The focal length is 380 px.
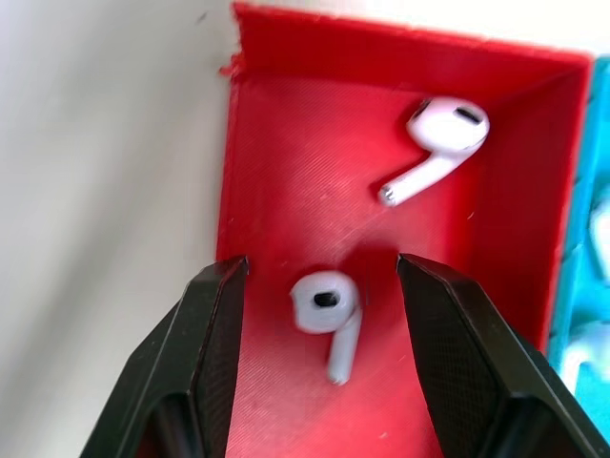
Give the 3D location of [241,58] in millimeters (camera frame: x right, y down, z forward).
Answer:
(-15, -44, 96)

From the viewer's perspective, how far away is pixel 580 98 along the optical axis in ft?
0.28

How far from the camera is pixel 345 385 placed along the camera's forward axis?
11.1 cm

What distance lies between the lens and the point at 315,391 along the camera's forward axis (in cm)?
11.1

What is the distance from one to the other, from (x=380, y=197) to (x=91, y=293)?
92 millimetres

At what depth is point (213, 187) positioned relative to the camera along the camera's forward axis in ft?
0.36

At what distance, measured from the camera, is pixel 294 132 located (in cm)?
10.6

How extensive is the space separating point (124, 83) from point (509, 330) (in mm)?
115

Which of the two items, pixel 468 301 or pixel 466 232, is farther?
pixel 466 232

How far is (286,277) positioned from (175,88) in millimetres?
63

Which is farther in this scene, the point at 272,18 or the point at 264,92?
the point at 264,92

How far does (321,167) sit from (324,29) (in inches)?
1.52

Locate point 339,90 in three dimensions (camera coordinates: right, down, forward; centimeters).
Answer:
(1.1, -3.9, 10.5)

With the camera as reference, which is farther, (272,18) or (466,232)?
(466,232)

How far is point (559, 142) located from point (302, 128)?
2.50 inches

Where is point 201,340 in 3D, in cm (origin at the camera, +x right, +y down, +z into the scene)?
(-1.7, 1.9, 6.3)

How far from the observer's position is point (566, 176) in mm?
85

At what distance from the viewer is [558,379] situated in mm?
60

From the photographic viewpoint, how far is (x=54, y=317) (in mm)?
115

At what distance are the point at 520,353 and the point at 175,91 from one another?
0.10 metres

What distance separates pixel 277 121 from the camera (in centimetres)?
10.5
